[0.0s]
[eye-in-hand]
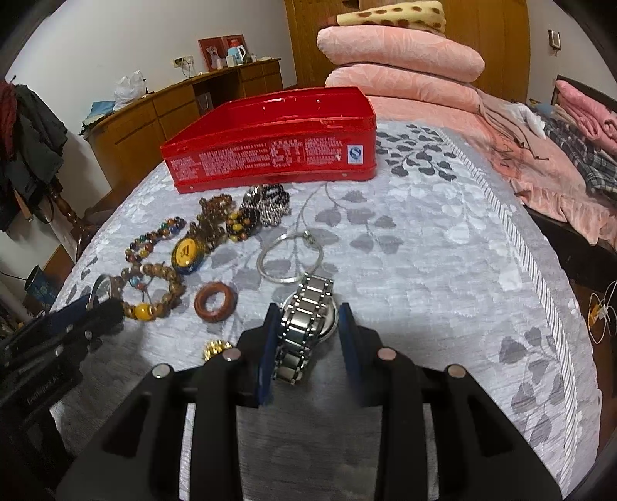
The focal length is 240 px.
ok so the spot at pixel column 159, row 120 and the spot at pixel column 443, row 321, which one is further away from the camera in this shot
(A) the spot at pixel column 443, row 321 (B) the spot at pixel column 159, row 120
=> (B) the spot at pixel column 159, row 120
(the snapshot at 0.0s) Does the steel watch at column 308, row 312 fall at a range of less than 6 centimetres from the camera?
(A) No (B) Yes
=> (A) No
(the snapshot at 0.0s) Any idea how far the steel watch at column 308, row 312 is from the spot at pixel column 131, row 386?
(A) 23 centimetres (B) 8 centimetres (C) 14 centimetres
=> (C) 14 centimetres
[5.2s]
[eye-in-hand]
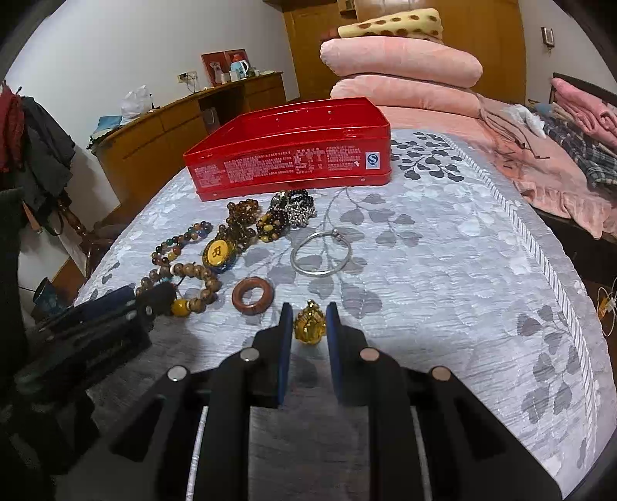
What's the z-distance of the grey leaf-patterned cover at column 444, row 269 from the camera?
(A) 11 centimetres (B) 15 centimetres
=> (B) 15 centimetres
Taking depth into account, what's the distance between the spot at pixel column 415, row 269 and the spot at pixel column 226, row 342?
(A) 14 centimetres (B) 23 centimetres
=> (A) 14 centimetres
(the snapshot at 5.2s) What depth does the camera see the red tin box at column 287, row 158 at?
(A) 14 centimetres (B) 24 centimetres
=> (B) 24 centimetres
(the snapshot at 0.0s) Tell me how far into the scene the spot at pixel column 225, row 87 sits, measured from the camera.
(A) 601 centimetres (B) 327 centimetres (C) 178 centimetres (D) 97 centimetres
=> (C) 178 centimetres
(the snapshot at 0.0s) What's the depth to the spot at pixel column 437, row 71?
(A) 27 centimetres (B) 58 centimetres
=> (B) 58 centimetres
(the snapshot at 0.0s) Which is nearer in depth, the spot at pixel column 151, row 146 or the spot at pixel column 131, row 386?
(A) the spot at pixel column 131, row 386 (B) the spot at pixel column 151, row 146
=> (A) the spot at pixel column 131, row 386
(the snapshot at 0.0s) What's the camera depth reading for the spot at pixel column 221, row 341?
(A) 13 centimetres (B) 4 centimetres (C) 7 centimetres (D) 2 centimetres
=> (A) 13 centimetres
